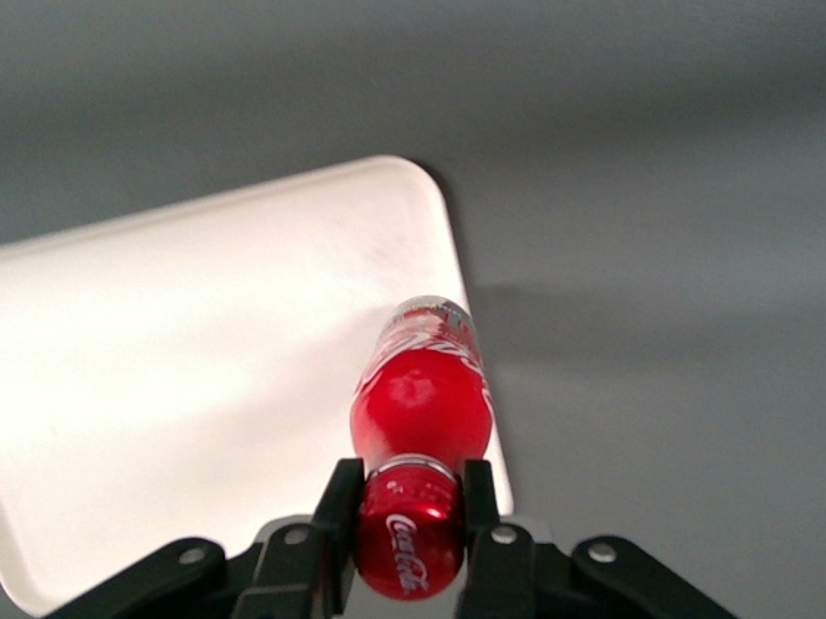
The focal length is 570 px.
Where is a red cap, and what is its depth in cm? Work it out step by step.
Position in the image: (410, 531)
Edges: (409, 455), (409, 599)
Apparent span = 599 - 455 = 144 px
Physical span ≈ 3.3 cm
Depth = focal length · physical span / apparent span = 570 · 3.3 / 144 = 13.1 cm
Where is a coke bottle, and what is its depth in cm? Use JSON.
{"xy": [421, 413], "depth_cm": 17.2}
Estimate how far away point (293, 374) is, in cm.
37.8
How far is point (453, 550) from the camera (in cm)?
13.2
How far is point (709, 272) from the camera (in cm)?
35.6
